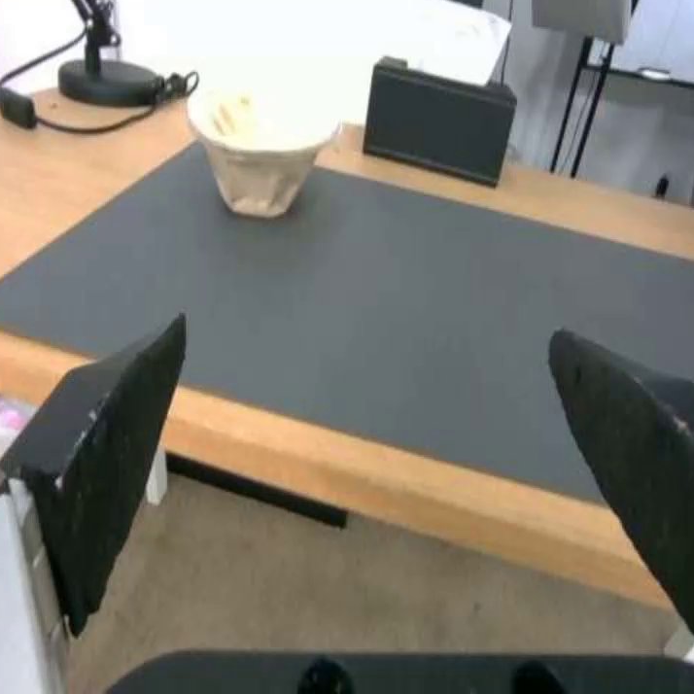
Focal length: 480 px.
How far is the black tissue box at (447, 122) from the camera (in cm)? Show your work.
Physical span: about 19.1 cm
Opposite edges: (369, 105), (508, 137)
Span in pixels = sqrt((508 - 369)^2 + (137 - 105)^2) = 143 px
Distance from the camera = focal length * physical span / span in pixels = 480 * 19.1 / 143 = 64.1 cm
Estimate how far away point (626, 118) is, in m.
2.628
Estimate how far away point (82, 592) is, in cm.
8.3
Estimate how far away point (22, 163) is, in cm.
44.4
